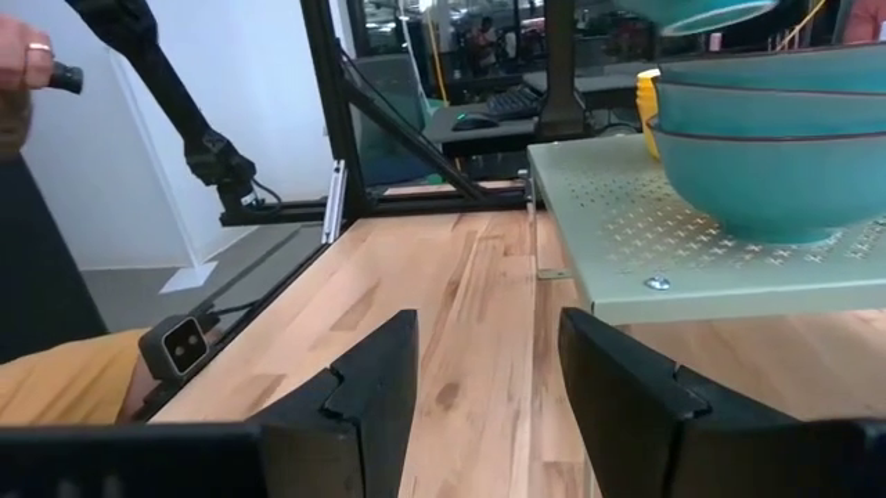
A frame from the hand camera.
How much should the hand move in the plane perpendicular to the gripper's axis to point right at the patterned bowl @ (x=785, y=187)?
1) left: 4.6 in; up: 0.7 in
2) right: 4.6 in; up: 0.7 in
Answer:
2
